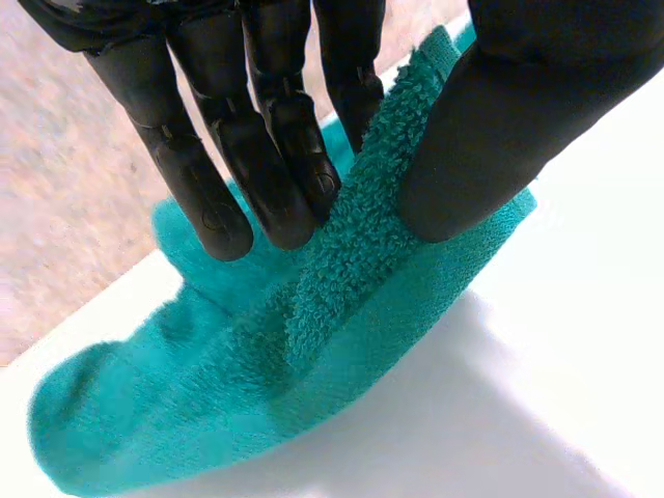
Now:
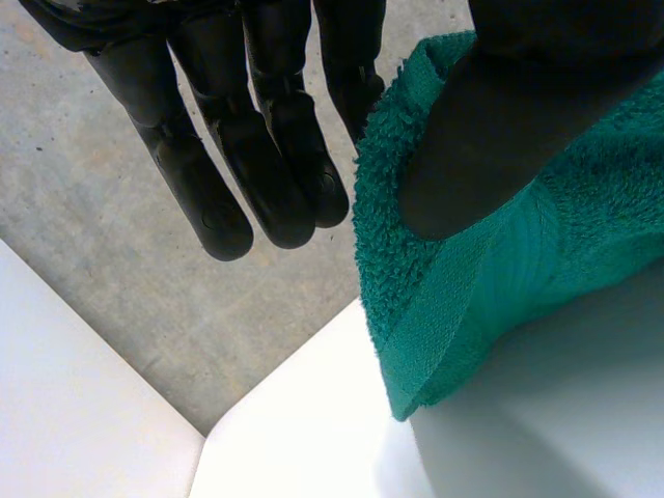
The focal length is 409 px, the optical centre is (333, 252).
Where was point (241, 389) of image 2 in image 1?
[5, 357]
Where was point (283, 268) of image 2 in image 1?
[63, 202]
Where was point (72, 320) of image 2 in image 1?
out of view
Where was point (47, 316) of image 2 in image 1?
out of view
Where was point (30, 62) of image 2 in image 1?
out of view
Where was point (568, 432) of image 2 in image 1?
[313, 463]
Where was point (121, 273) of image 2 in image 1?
out of view
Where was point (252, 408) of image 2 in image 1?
[11, 383]
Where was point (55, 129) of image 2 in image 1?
out of view
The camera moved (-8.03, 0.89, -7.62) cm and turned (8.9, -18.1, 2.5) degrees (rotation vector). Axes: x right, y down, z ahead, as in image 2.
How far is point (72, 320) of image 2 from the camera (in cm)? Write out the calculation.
In image 1: out of view, so can't triangulate
Depth ≈ 56.7 cm
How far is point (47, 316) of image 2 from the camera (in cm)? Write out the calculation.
In image 1: out of view, so can't triangulate
Depth ≈ 52.6 cm
